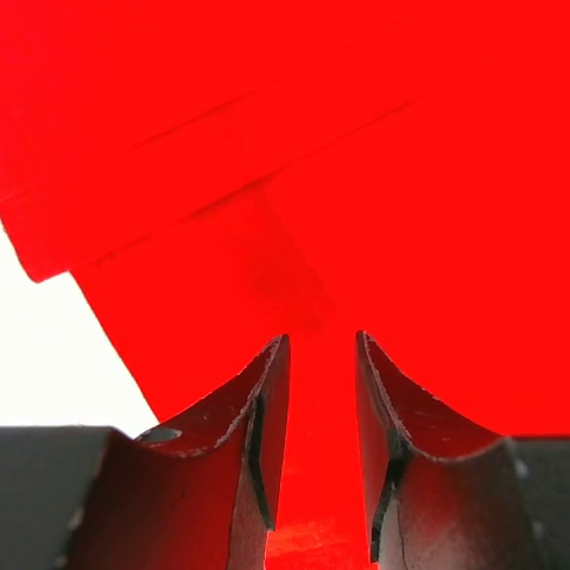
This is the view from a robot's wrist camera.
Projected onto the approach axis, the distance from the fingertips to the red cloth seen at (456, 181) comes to 4.0cm.
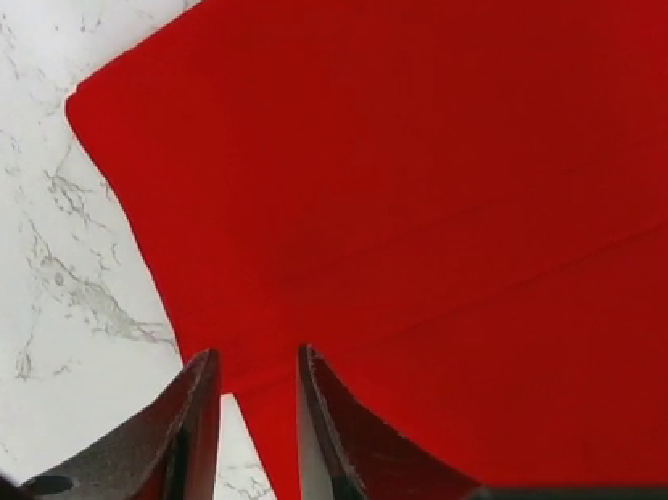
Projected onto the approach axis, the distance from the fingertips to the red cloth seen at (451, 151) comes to 5.5cm.
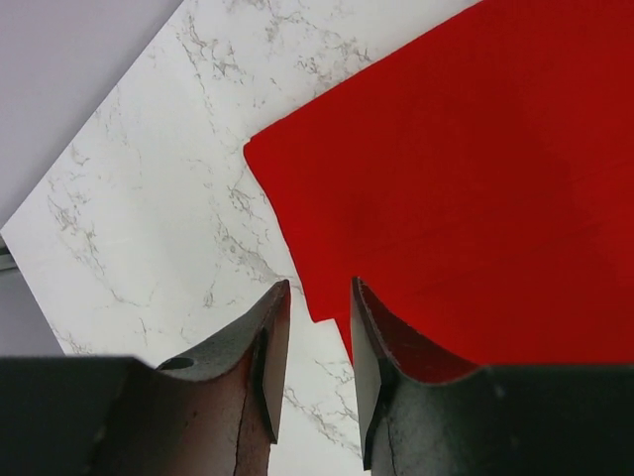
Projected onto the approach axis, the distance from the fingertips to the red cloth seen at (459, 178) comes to 5.9cm.
